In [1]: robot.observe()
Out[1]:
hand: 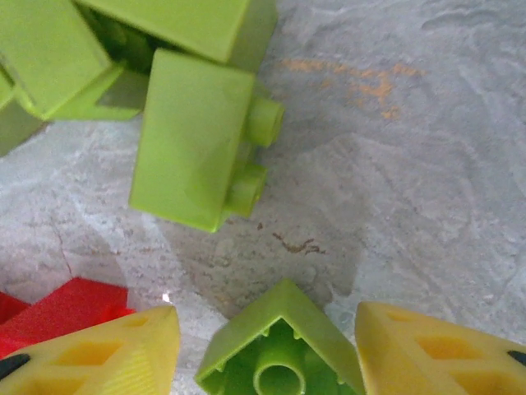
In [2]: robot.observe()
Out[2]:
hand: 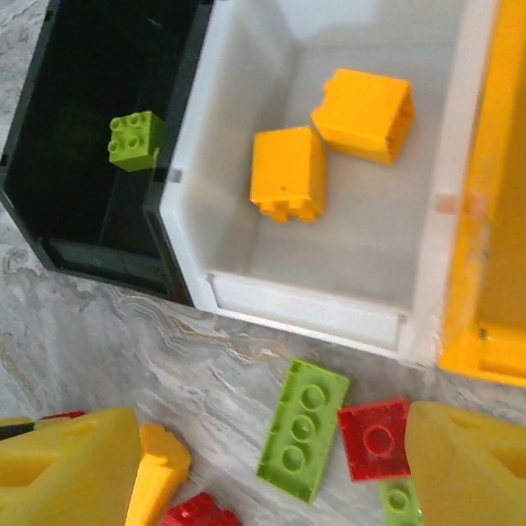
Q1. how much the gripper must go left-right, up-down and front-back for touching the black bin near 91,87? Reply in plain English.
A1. It's 115 mm to the left, 58 mm up and 230 mm forward.

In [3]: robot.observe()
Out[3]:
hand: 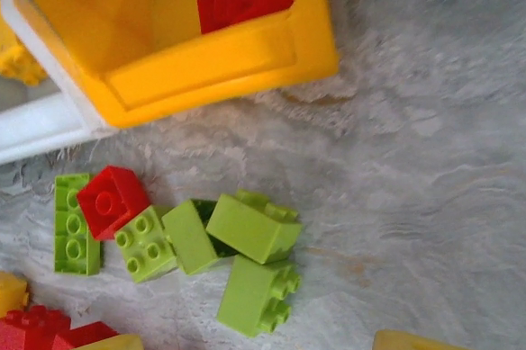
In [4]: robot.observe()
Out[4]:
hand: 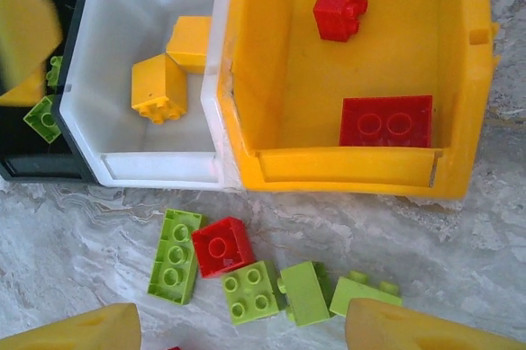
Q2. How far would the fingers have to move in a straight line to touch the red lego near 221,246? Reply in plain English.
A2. The gap is 138 mm.

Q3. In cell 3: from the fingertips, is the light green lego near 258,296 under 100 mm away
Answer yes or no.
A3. yes

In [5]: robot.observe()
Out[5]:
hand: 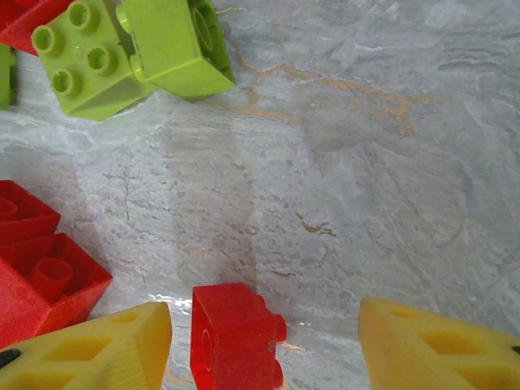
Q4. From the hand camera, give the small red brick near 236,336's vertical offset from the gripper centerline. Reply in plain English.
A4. 5 mm down in the tool frame.

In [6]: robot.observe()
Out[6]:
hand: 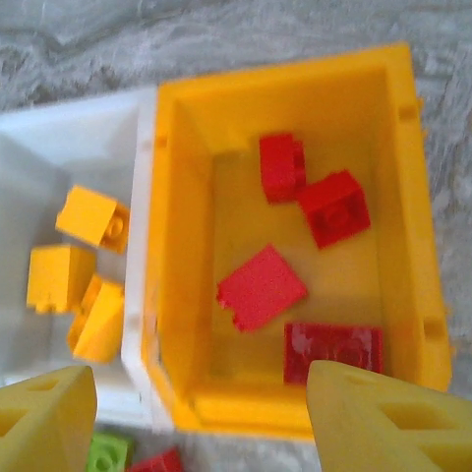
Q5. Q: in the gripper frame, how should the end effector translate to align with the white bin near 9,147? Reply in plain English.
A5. Correction is 122 mm to the left and 19 mm up.

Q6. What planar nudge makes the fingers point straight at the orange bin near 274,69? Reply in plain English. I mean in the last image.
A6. Correction is 37 mm to the right and 66 mm up.

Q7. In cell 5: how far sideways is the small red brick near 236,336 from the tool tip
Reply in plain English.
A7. About 8 mm to the left, I think.

